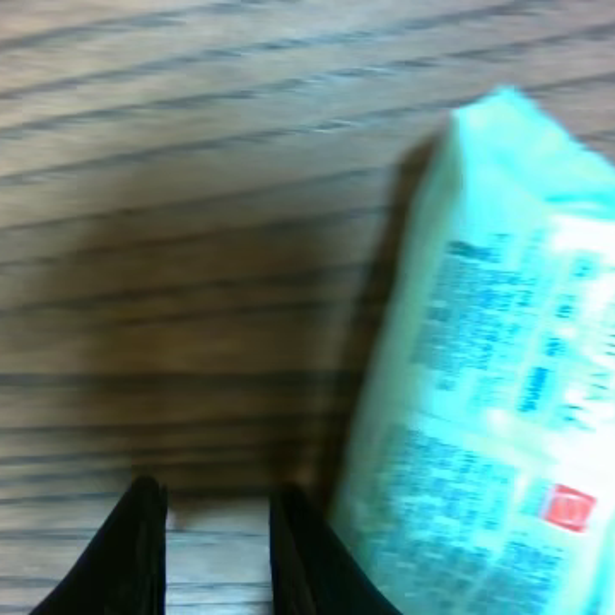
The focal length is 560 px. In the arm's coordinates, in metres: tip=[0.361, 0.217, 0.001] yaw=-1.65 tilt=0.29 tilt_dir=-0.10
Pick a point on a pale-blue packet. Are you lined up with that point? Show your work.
Pale-blue packet: at (566, 376)
Going straight down, the gripper lands at: (234, 485)
Error right in the image ~ 0.043 m
Error up in the image ~ 0.029 m
Image right, in the arm's axes = (cos(yaw), sin(yaw)) = (cos(-1.65), sin(-1.65)) = (-0.079, -0.997)
Image up, in the arm's axes = (-sin(yaw), cos(yaw)) = (0.997, -0.079)
Move = error right * image right + error up * image up = 0.043 * (-0.079, -0.997) + 0.029 * (0.997, -0.079) = (0.026, -0.045) m
Target = tip + move = (0.361, 0.217) + (0.026, -0.045) = (0.387, 0.172) m
Length of the move = sqrt(0.026**2 + (-0.045)**2) = 0.052 m
Lined up (within 0.02 m)? 0.052 >= 0.02, so no
